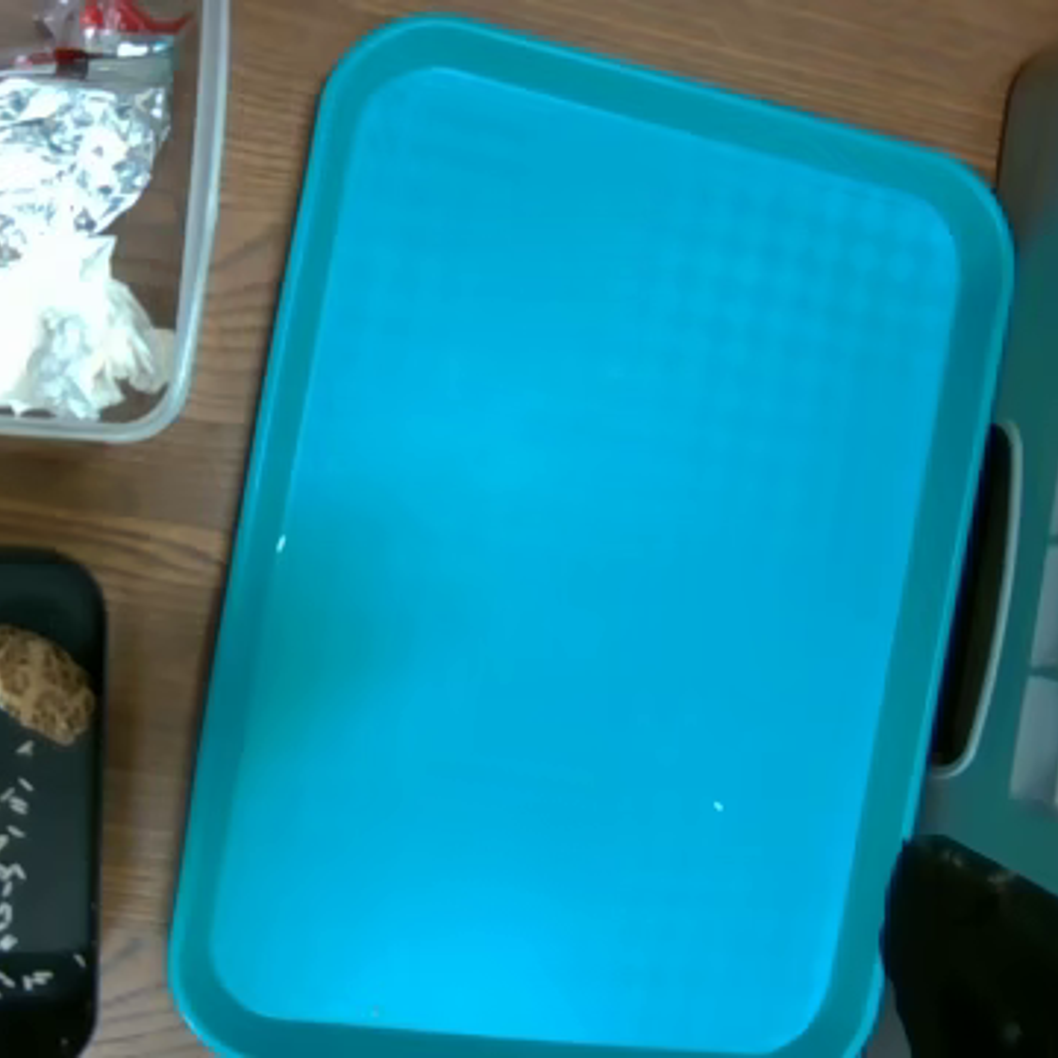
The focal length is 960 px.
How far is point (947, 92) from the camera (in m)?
0.42
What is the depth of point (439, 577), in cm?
38.3
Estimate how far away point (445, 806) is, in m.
0.39
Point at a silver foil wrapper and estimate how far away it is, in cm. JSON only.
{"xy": [10, 151], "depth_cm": 29.4}
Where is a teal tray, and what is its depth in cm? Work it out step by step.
Position in the image: (639, 351)
Edges: (243, 518), (943, 645)
Span in the image = sqrt((943 - 243)^2 + (645 - 518)^2) = 711 px
Physical span ≈ 30.2 cm
Distance from the camera = focal length * physical span / span in the image = 960 * 30.2 / 711 = 40.8 cm
